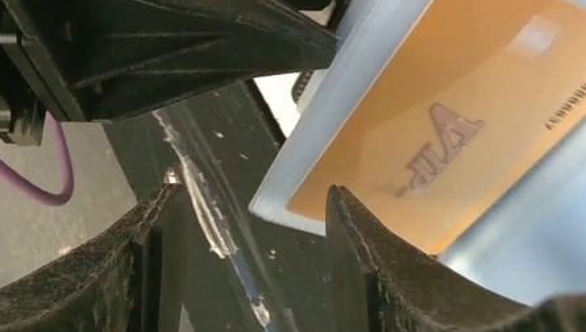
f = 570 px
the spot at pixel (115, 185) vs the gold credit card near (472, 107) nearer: The gold credit card near (472, 107)
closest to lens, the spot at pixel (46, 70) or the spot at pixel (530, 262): The spot at pixel (46, 70)
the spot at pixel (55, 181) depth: 411 mm
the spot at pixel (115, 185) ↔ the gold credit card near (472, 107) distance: 256 mm
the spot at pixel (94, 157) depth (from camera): 360 mm
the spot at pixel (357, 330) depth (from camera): 97 mm
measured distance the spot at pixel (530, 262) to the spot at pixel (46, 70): 142 mm
